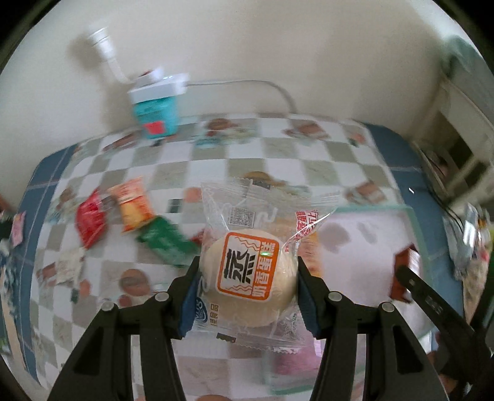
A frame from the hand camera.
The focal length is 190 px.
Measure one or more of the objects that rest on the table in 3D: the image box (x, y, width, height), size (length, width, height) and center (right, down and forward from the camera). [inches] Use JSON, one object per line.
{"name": "orange snack packet", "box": [108, 177, 47, 56], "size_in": [3.5, 2.3, 1.5], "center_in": [-6.9, 0.2, 10.0]}

